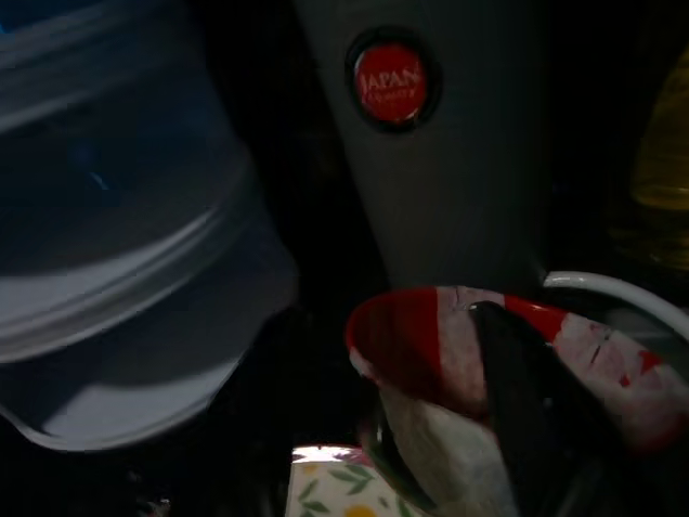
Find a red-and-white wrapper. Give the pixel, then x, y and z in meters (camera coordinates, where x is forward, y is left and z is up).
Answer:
(430,367), at (0.198, -0.039, -0.049)

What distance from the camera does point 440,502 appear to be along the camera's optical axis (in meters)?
0.140

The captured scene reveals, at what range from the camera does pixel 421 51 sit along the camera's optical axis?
0.583ft

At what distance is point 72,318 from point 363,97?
0.593 ft

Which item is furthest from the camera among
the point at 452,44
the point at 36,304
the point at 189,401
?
the point at 189,401

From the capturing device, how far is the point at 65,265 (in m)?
0.236

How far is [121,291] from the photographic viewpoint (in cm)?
22.8

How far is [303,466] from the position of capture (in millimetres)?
215

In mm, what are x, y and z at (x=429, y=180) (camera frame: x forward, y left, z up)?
(215, -42, 38)

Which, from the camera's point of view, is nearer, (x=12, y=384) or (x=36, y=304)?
(x=36, y=304)

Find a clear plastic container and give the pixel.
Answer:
[118,247]

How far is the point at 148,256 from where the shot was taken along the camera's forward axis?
0.760 ft

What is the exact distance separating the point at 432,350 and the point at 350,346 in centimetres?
5.2

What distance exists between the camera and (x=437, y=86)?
18.4cm

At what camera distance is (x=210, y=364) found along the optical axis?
0.960 ft

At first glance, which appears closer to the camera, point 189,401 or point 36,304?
point 36,304

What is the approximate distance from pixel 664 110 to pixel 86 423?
38.7 cm

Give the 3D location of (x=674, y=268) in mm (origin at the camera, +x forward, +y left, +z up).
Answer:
(275, -208, -6)

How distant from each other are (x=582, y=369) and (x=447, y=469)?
71 mm

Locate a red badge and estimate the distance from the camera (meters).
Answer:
(392,79), 0.189 meters
